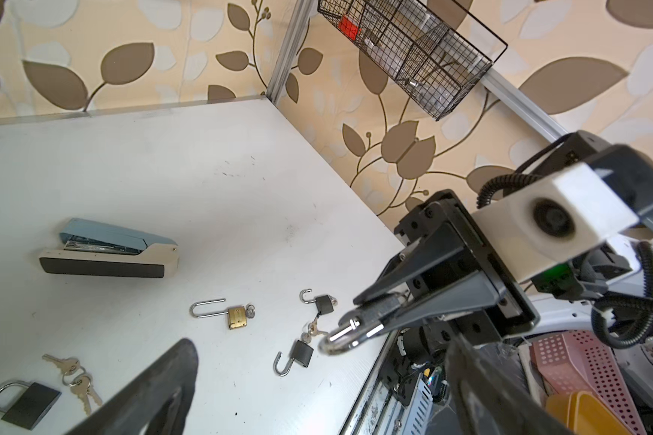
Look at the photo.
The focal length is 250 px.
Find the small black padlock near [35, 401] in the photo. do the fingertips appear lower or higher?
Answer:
higher
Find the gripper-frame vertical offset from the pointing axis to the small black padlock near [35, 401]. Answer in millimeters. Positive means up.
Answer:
-198
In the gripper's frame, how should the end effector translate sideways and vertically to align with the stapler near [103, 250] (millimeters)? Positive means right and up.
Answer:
-305, -116
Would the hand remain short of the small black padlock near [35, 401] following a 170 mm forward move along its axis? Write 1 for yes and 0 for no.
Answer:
0
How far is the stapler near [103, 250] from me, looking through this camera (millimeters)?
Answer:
350
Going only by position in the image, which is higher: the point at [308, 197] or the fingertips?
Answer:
the point at [308, 197]
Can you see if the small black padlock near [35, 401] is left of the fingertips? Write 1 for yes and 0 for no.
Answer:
1
